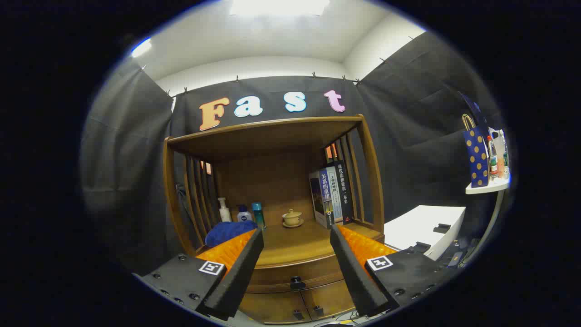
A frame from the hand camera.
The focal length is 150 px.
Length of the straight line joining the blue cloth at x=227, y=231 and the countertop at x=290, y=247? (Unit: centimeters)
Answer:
23.6 centimeters
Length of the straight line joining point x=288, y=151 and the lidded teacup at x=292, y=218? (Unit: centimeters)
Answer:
34.6 centimeters
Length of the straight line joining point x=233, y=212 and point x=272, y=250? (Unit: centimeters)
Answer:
33.8 centimeters
